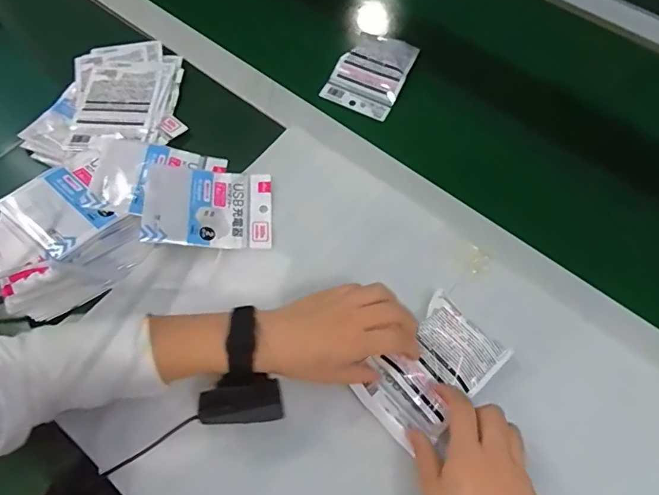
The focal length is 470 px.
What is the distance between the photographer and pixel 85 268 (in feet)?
1.606

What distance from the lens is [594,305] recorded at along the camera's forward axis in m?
0.483

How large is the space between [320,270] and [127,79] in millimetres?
368

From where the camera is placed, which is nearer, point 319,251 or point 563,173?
point 319,251

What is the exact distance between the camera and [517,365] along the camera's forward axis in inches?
18.40

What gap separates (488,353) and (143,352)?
30.9cm

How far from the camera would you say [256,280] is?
0.502 meters

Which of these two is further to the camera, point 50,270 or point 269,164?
point 269,164

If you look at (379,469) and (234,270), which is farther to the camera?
(234,270)

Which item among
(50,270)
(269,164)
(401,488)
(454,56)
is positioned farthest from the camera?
(454,56)

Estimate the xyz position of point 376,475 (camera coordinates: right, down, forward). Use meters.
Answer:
(0.041, 0.200, 0.422)

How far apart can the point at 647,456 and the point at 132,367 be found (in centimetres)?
45.6

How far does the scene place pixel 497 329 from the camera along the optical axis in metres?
0.481

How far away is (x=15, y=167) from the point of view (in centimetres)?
57.1

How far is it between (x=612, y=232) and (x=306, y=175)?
20.66 inches

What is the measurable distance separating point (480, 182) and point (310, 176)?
406 millimetres

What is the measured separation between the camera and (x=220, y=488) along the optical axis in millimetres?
421

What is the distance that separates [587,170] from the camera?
2.552ft

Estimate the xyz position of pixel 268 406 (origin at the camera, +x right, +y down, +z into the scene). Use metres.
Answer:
(-0.052, 0.133, 0.400)

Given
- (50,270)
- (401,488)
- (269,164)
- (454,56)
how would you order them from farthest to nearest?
(454,56) → (269,164) → (50,270) → (401,488)

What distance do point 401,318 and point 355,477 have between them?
0.480ft

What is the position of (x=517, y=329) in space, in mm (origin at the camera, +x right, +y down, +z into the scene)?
(187, 82, 482)

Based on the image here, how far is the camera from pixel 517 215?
2.732ft
